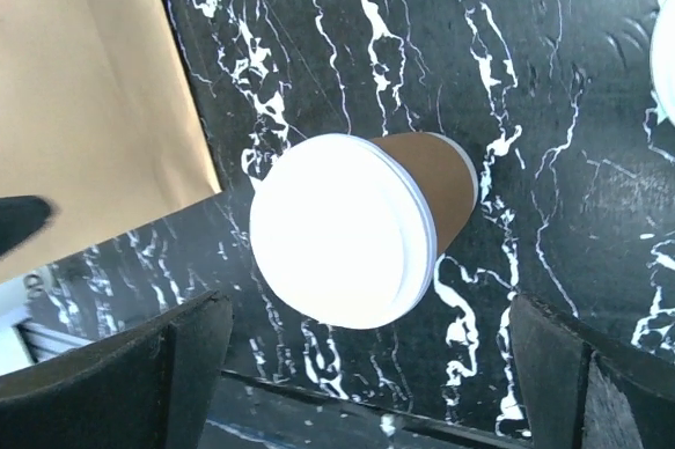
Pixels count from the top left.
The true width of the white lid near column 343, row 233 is 87 mm.
